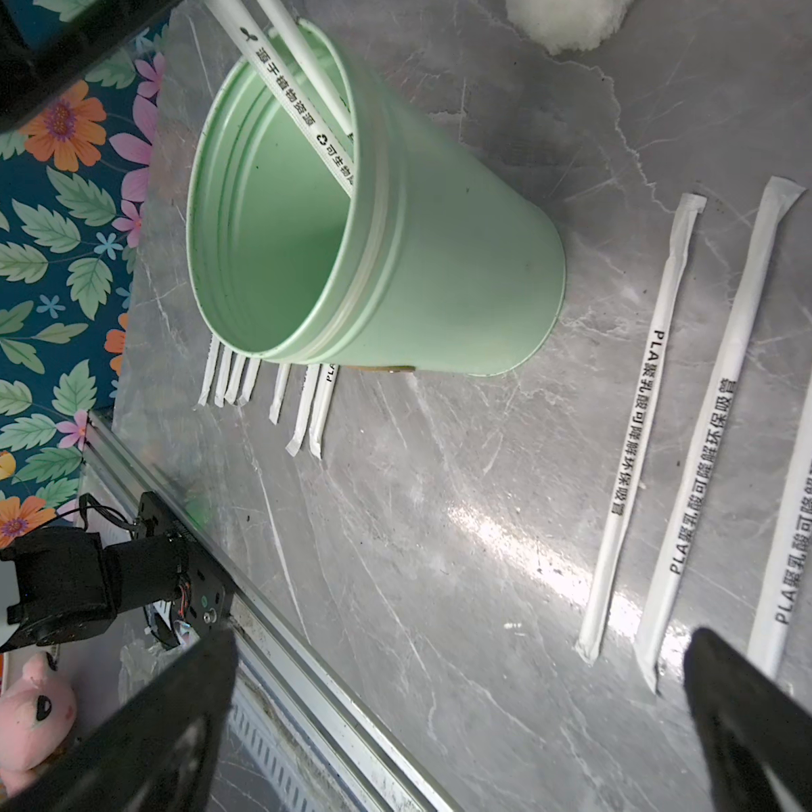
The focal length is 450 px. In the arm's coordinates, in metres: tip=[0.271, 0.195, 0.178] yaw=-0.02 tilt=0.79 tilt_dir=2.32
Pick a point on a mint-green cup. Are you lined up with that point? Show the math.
Mint-green cup: pixel (414, 272)
Spot straight below the gripper: (638, 523)
Error right in the image ≈ -0.042 m
Error up in the image ≈ 0.095 m
Image right, in the arm's axes = (cos(yaw), sin(yaw)) = (cos(-0.02), sin(-0.02)) = (1.000, -0.020)
Image up, in the arm's axes = (-sin(yaw), cos(yaw)) = (0.020, 1.000)
Move = error right × image right + error up × image up = -0.042 × (1.000, -0.020) + 0.095 × (0.020, 1.000) = (-0.040, 0.096) m
Goal = tip + move = (0.271, 0.195) + (-0.040, 0.096) = (0.231, 0.291) m
Distance to move = √((-0.040)² + 0.096²) = 0.104 m
Lined up (within 0.02 m)? 0.104 ≥ 0.02, so no
